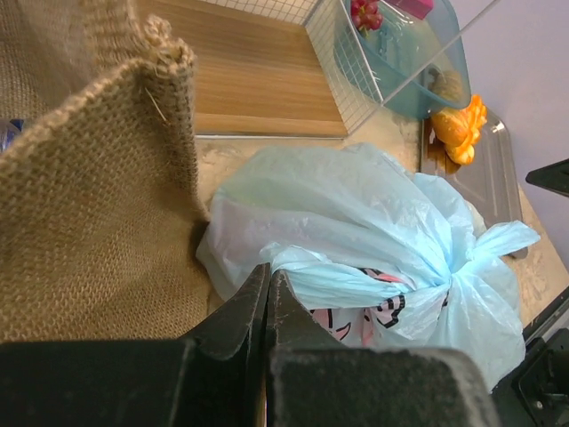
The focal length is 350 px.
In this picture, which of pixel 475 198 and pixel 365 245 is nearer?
pixel 365 245

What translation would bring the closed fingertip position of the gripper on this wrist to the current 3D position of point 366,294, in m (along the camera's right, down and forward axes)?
(0.051, 0.020, 0.047)

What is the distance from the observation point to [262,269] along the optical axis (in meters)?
0.14

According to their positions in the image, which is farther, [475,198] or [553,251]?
[553,251]

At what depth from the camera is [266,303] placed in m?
0.10

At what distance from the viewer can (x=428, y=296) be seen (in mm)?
208

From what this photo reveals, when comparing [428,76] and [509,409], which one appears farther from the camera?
[428,76]

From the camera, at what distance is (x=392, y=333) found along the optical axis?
0.676 ft

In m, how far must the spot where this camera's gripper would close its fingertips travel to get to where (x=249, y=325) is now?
0.06

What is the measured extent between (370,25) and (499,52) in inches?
13.77

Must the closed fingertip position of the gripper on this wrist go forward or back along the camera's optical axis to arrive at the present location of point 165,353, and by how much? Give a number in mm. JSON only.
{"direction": "back", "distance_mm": 115}

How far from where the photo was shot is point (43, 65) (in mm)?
184

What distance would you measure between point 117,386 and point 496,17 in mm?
938

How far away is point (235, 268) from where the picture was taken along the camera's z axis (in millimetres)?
250

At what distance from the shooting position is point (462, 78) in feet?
1.85

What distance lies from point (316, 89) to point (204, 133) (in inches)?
7.25

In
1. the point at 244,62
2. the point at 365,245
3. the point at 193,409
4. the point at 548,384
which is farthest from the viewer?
the point at 548,384

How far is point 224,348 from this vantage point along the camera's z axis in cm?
6.6

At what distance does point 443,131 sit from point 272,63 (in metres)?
0.29

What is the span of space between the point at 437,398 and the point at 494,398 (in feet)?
1.66

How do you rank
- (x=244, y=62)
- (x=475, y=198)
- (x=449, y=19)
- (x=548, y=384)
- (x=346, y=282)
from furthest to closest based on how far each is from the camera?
(x=449, y=19) > (x=475, y=198) > (x=548, y=384) > (x=244, y=62) > (x=346, y=282)

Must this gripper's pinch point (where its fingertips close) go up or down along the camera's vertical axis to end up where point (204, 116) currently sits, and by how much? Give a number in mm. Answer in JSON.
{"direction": "up", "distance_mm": 129}

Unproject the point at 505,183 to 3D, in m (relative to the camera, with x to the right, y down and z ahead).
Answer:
(0.415, -0.063, 0.663)

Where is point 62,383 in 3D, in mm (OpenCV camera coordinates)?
(-21, 15, 31)

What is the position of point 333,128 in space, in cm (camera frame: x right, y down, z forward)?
(5.7, -11.5, 45.5)

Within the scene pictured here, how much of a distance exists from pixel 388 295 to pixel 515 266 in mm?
494

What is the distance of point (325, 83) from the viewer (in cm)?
48.4
